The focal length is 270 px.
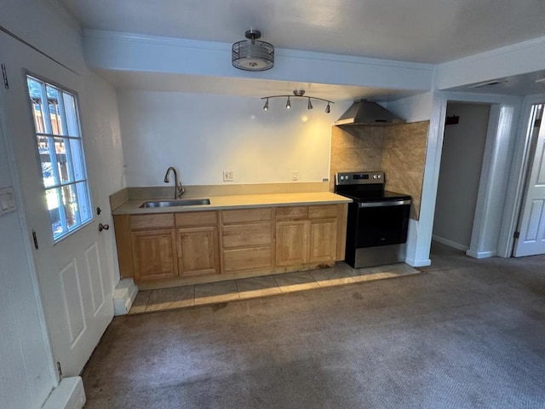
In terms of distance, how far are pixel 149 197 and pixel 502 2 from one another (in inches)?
130

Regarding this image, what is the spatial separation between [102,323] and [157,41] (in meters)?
2.23

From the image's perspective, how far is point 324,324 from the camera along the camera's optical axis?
2232 millimetres

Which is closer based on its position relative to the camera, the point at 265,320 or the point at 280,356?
the point at 280,356

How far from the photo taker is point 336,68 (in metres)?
2.56

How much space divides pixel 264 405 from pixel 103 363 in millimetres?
1118

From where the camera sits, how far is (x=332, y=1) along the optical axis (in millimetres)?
1620

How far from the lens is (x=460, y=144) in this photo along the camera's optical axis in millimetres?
3854

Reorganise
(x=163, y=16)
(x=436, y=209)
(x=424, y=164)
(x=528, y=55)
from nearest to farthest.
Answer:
1. (x=163, y=16)
2. (x=528, y=55)
3. (x=424, y=164)
4. (x=436, y=209)

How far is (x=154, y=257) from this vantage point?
8.66 ft

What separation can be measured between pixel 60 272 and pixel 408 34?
287 centimetres

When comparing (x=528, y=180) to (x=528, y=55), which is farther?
(x=528, y=180)

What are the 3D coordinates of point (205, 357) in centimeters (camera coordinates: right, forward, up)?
(-46, 187, -105)

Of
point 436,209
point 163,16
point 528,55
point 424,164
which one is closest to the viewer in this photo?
point 163,16

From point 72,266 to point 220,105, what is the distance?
216 cm

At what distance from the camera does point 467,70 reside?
2.59 metres

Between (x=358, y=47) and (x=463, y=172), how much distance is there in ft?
8.52

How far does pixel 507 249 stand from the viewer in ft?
11.9

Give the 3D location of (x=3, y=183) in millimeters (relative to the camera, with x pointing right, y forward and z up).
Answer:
(-1142, 1158, 89)

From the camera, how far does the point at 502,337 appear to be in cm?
208

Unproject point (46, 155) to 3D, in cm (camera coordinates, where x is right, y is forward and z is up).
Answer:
(-127, 153, 27)

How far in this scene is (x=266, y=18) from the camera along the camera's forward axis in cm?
183

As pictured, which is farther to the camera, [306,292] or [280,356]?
[306,292]
